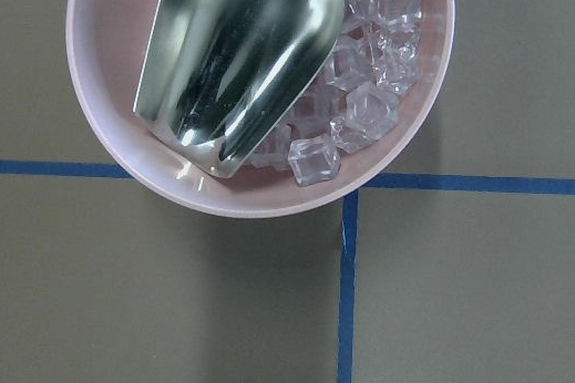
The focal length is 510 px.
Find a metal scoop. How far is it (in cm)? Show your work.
Pixel: (247, 22)
Edges: (159, 0), (331, 48)
Size in the image = sqrt((331 - 159)^2 + (48 - 0)^2) = 179 px
Real size: about 9.7 cm
Distance from the camera = focal length * real size / size in the image = 510 * 9.7 / 179 = 27.6 cm
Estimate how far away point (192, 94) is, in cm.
28.3
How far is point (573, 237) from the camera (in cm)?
32.4
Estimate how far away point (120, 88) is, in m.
0.298
